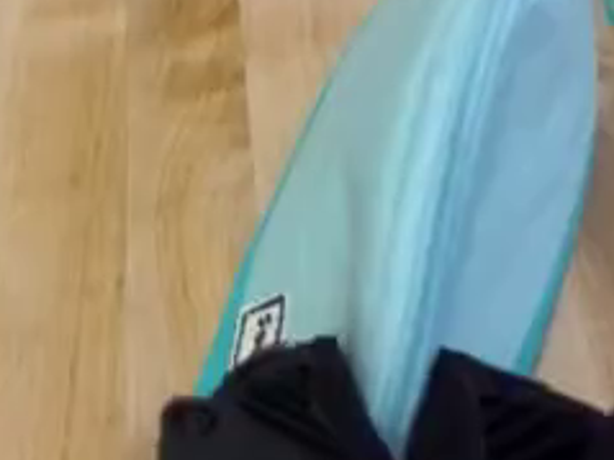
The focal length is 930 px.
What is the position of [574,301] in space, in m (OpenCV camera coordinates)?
(0.077, 0.022, 0.293)

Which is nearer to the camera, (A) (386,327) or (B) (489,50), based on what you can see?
(A) (386,327)

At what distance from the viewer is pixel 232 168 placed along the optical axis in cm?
33.2

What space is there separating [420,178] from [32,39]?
0.237 metres

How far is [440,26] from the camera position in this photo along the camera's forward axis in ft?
0.700

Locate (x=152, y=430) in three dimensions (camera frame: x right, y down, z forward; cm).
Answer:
(-4.6, 6.0, 27.3)

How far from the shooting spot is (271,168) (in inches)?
13.02

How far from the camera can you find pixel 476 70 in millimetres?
211

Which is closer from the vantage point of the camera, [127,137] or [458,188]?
[458,188]

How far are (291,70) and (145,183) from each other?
0.072m

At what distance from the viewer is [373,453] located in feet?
0.484

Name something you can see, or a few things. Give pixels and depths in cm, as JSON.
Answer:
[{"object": "bag", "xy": [445, 127], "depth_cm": 20.3}]

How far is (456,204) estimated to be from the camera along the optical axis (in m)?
0.199

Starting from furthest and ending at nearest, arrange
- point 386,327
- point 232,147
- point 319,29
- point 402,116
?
point 319,29 → point 232,147 → point 402,116 → point 386,327

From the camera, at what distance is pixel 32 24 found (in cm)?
38.5

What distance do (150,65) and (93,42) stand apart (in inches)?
1.16

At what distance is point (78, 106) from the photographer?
35.5 centimetres

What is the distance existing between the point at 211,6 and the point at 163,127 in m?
0.066
